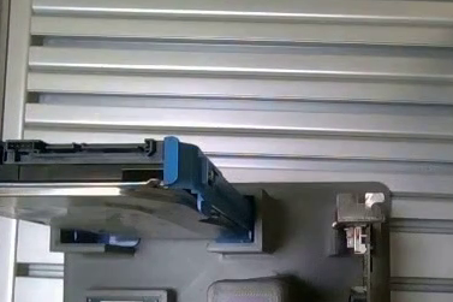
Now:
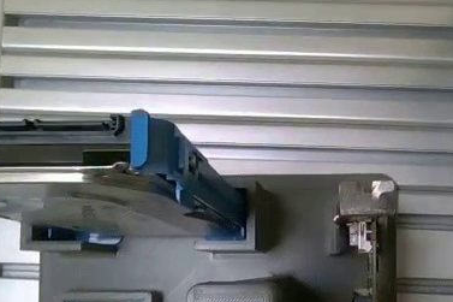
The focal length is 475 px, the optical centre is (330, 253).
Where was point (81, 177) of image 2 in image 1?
[118, 191]
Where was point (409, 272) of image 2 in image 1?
[401, 271]
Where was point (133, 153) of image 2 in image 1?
[166, 172]
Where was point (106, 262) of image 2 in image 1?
[125, 263]
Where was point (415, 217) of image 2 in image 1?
[407, 221]
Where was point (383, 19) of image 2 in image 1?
[379, 40]
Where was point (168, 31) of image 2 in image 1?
[181, 50]
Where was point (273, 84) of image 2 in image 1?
[277, 99]
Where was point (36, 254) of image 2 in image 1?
[61, 255]
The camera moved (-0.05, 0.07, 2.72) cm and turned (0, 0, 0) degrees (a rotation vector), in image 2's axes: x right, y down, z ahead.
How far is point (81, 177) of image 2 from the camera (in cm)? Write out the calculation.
Match in image 1: (118, 191)
Lens distortion: small
Corrected for the turn = (118, 191) rotated by (0, 0, 0) degrees = (118, 191)
Disparity in x = 118 − 81 = 37 px
Pixels from centre = 118 − 330 = -212 px
Depth = (focal length × move right − pixels from centre × move ahead) / disparity = (475 × (-0.05) − (-212) × 2.72) / 37 = (-23.75 − (-576.64)) / 37 = 552.89 / 37 = 14.9 cm
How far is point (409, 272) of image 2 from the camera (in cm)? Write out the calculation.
Match in image 1: (401, 271)
Lens distortion: small
Corrected for the turn = (401, 271) rotated by (0, 0, 0) degrees = (401, 271)
Disparity in x = 401 − 409 = -8 px, too small to triangulate
Depth by eye ≈ 29.4 cm
